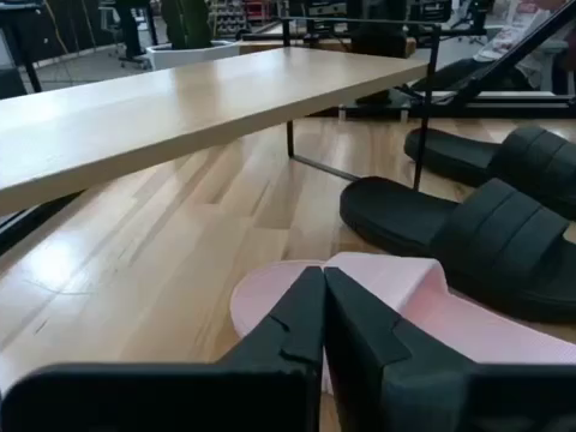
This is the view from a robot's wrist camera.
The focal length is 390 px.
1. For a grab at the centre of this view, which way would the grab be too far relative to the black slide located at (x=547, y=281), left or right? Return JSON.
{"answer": "left"}
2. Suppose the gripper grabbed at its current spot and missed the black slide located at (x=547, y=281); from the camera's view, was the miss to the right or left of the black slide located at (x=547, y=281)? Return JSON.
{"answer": "left"}
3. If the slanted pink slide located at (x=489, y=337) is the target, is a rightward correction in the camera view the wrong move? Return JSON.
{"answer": "no"}
